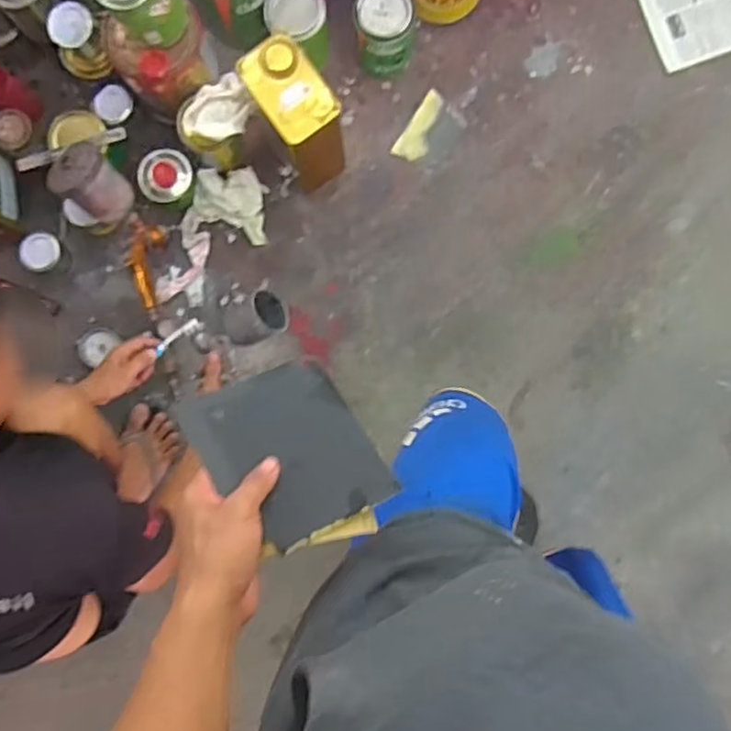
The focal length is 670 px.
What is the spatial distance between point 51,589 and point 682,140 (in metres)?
1.330

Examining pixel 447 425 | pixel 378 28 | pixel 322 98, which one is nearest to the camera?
pixel 447 425

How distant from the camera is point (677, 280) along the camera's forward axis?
1.340 metres

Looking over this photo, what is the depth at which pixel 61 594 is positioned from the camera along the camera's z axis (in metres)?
0.804

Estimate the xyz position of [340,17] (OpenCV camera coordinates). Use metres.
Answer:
(-0.046, -0.660, 1.331)

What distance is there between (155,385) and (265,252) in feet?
1.100

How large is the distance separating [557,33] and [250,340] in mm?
856

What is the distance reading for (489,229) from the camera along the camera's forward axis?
1.344 meters

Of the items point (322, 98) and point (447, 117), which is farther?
point (447, 117)

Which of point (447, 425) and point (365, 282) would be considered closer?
point (447, 425)

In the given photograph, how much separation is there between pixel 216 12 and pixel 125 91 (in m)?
0.219

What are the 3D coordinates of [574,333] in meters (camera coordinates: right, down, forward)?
(0.413, -0.060, 1.320)

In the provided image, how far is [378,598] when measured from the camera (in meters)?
0.498

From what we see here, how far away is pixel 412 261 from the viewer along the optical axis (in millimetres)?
1307

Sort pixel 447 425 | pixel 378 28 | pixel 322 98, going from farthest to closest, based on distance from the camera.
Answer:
pixel 378 28
pixel 322 98
pixel 447 425

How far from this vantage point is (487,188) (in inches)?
52.70

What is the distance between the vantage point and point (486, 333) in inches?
51.36

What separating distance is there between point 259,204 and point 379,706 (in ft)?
3.821

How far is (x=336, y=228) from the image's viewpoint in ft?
4.380

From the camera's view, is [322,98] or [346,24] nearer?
[322,98]

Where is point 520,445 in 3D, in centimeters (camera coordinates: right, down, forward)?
(30.5, 15.9, 130.1)

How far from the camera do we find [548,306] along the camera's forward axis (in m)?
1.328

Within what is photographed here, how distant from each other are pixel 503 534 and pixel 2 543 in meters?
0.619
